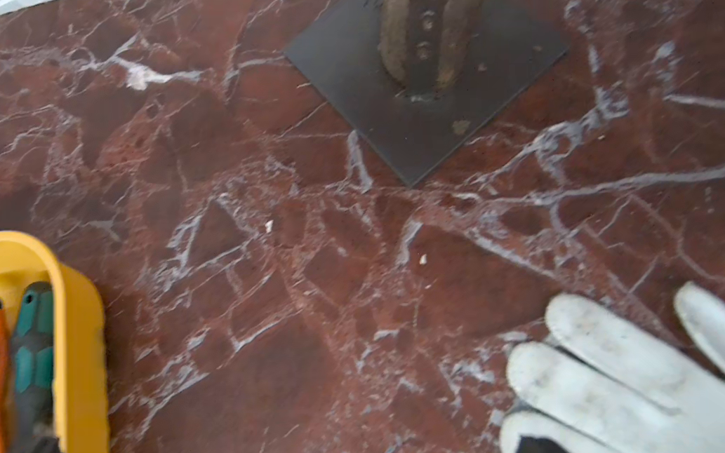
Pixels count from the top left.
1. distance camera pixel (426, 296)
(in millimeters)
304
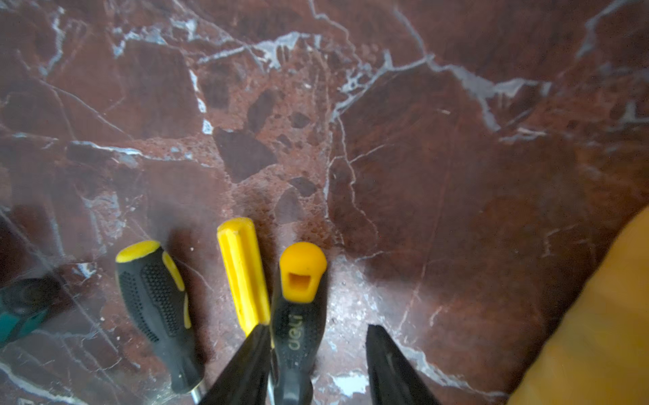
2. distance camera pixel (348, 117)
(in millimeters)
99
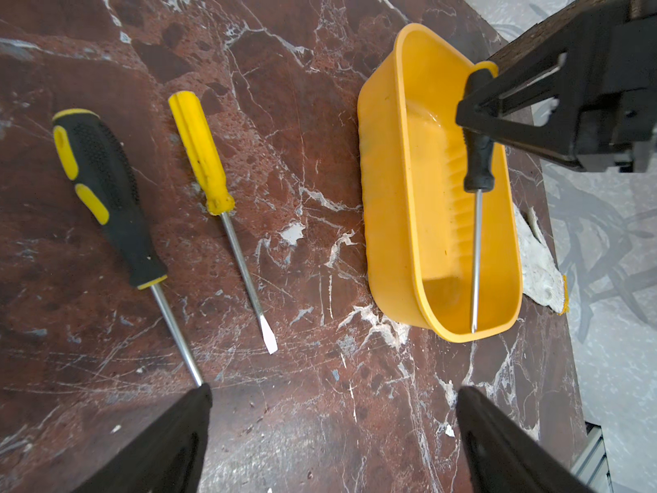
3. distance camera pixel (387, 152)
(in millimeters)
216
